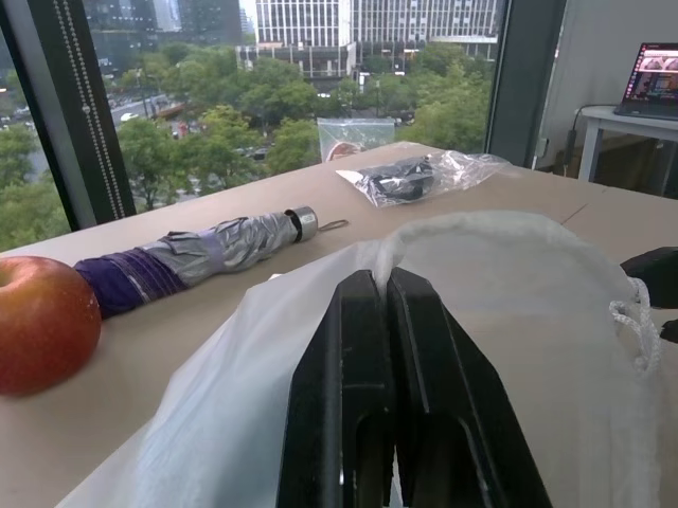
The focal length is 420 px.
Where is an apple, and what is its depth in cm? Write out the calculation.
Pixel: (50, 316)
Edge pixels: (50, 259), (50, 385)
Size in pixels = 385 - 259 = 126 px
Actual size: about 7.8 cm
Distance = focal length * actual size / size in pixels = 420 * 7.8 / 126 = 26.0 cm
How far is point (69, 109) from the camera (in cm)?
81.0
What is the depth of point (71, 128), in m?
0.82
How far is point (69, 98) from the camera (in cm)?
79.8
